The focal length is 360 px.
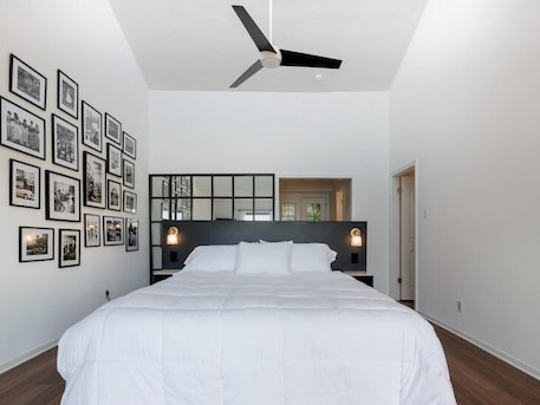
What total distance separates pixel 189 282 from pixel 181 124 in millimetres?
3141

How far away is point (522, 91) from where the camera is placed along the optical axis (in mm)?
2699

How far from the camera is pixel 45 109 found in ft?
9.59

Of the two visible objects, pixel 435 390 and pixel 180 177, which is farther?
pixel 180 177

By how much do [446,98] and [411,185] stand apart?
5.90ft

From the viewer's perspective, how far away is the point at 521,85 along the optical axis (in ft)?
8.89

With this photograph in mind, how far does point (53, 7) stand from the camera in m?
3.13

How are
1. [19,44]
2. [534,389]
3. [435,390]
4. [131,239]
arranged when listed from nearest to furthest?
1. [435,390]
2. [534,389]
3. [19,44]
4. [131,239]

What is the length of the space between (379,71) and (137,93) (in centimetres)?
326

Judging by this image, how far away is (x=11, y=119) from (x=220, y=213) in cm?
282

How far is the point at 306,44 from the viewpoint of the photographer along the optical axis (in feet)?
14.7

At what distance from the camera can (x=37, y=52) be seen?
2.88 m

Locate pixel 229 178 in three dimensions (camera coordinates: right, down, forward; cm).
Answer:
(-58, -33, 515)

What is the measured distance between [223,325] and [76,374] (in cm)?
73

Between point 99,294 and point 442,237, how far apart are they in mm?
3650

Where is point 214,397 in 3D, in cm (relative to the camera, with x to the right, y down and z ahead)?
(-26, 91, 162)

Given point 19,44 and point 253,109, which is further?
point 253,109

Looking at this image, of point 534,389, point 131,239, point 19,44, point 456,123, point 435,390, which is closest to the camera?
point 435,390

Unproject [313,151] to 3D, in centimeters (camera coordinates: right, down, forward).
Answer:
(63, -72, 525)

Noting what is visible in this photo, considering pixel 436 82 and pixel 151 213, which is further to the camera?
pixel 151 213

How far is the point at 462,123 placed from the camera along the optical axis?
3483mm

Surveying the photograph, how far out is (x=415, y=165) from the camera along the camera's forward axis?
176 inches

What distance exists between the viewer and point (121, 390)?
161 centimetres
